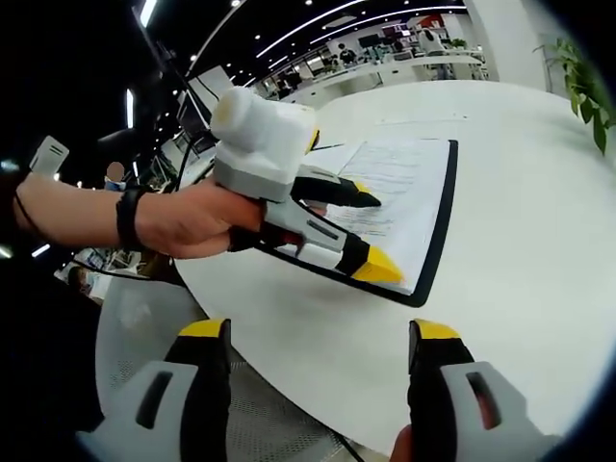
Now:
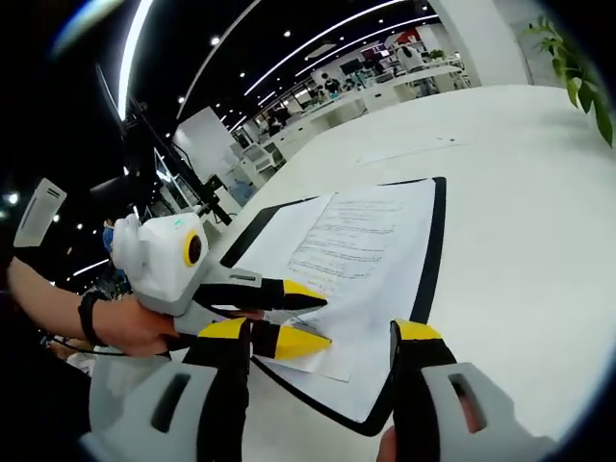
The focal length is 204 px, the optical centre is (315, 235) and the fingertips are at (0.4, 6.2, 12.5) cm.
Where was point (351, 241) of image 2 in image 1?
[383, 173]
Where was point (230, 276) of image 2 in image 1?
[312, 172]
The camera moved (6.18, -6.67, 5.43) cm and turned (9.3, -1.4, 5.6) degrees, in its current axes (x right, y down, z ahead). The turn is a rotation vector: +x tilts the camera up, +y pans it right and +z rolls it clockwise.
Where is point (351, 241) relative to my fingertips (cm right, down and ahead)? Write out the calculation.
In image 1: (383, 173)
Lens distortion: too large to triangulate
Depth ≈ 25.8 cm
Right of the camera = (x − centre x) × depth ÷ focal length = (351 − 315) × 25.8 ÷ 204 = 4.6 cm
Down from the camera = (y − centre y) × depth ÷ focal length = (241 − 235) × 25.8 ÷ 204 = 0.8 cm
From the fingertips = (right, down, depth) − fingertips = (4.6, 0.8, 25.8) − (0.4, 6.2, 12.5) = (4.2, -5.4, 13.3) cm
Between the fingers? no
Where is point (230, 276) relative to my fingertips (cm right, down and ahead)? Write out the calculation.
In image 1: (312, 172)
Lens distortion: too large to triangulate
Depth ≈ 19.2 cm
Right of the camera ≈ -8.7 cm
Down from the camera ≈ 4.2 cm
From the fingertips = (right, down, depth) − fingertips = (-8.7, 4.2, 19.2) − (0.4, 6.2, 12.5) = (-9.1, -2.0, 6.7) cm
Between the fingers? no
